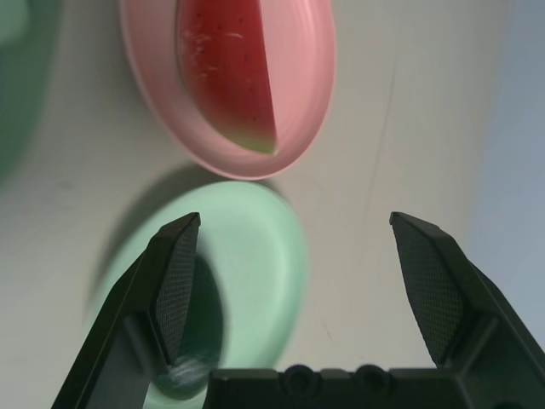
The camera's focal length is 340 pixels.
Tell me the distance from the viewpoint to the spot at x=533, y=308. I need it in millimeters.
About 593 millimeters
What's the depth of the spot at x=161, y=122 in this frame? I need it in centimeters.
About 21.2 centimeters
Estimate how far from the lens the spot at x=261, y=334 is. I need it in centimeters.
About 31.7 centimeters
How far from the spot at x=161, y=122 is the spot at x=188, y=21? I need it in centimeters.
About 6.4 centimeters
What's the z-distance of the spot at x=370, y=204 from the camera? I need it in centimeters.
About 44.0 centimeters
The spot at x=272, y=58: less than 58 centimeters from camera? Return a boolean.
True
